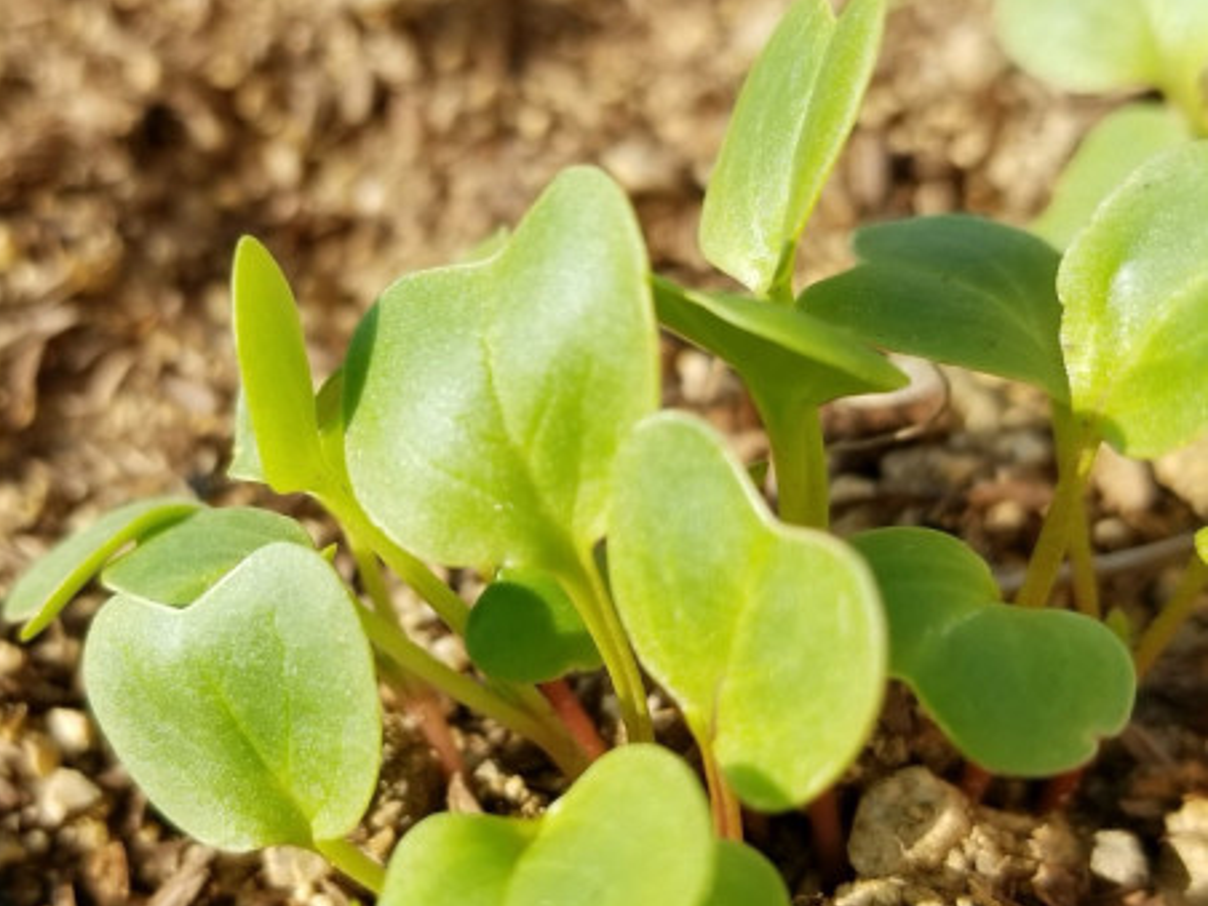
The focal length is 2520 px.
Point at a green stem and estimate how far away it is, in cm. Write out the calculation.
Position in the image: (474, 693)
Endpoints: (359, 613), (586, 765)
Size in pixels = sqrt((586 - 359)**2 + (765 - 613)**2) = 273 px
Real size ~ 1.5 cm
Distance = focal length * real size / size in pixels = 2520 * 1.5 / 273 = 13.8 cm
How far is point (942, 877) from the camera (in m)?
0.138
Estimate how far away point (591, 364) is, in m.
0.118
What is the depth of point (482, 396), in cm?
12.4
